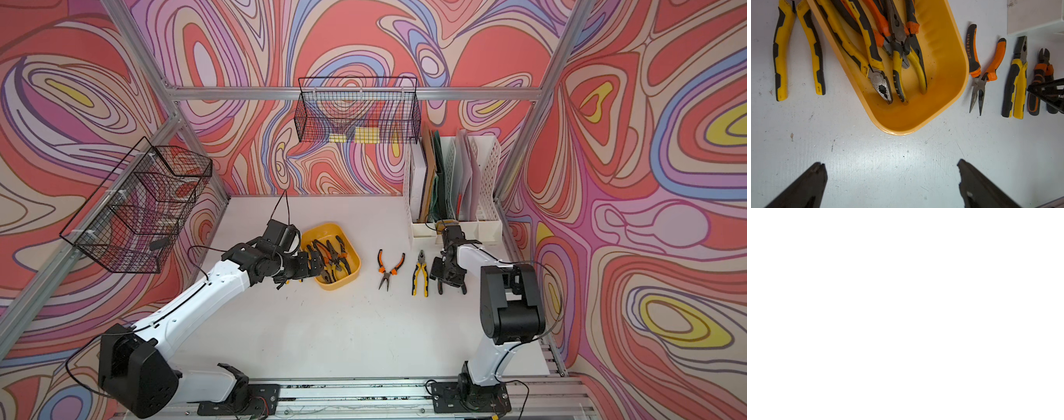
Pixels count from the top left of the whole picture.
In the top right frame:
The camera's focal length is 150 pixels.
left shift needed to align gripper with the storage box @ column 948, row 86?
no
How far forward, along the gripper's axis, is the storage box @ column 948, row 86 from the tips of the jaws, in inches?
6.1 in
